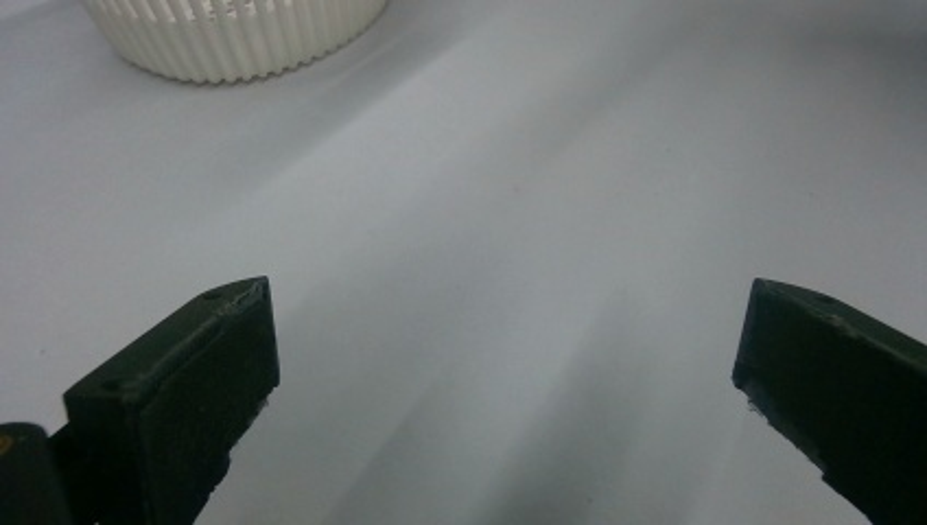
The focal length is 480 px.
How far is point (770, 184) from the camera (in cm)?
19.8
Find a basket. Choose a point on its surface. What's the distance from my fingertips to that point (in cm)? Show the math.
Where the fingertips would meet: pixel (504, 294), depth ≈ 11.4 cm
Basket: pixel (235, 36), depth ≈ 19.8 cm
Ahead = object depth - fingertip depth = 19.8 - 11.4 = 8.4 cm
Right of the fingertips ≈ -10.6 cm
Down from the fingertips ≈ -10.3 cm
Straight-line distance = √(ahead² + right² + down²) = √(8.4² + (-10.6)² + (-10.3)²) = 17.0 cm
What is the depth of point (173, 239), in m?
0.17
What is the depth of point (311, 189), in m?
0.18
